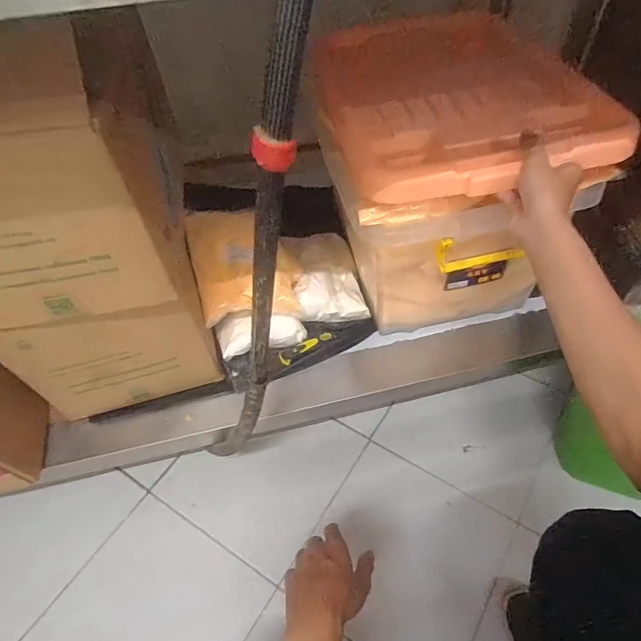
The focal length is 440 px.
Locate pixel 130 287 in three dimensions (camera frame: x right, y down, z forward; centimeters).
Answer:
(-21.9, -3.5, 53.5)

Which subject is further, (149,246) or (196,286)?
(196,286)

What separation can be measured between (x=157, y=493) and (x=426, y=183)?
70.5 cm

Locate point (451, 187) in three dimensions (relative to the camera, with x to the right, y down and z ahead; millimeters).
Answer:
(154, -152, 521)

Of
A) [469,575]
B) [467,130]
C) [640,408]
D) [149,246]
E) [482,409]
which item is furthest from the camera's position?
[482,409]

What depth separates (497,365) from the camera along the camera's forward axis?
0.885 m

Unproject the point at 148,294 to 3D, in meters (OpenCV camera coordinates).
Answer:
(-0.204, -0.028, 0.549)

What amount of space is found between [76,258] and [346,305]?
43.6 centimetres

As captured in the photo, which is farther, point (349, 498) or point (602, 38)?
point (602, 38)

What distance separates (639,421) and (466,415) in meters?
0.520

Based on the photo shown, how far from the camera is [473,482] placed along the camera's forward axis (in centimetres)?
79.6

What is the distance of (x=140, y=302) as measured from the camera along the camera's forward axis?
1.837ft

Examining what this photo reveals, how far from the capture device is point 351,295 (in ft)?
2.683

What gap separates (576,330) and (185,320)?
19.65 inches

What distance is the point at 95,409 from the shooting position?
2.346 ft

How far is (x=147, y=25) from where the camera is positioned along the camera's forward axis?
0.666 m

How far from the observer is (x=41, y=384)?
646 mm

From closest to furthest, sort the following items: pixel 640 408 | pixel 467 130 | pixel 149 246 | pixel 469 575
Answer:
pixel 640 408, pixel 149 246, pixel 467 130, pixel 469 575

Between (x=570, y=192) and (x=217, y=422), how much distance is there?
585 mm

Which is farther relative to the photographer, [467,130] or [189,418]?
[189,418]

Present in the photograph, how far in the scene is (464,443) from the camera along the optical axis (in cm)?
84.9

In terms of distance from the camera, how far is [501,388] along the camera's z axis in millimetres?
884

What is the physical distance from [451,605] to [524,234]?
0.578 metres
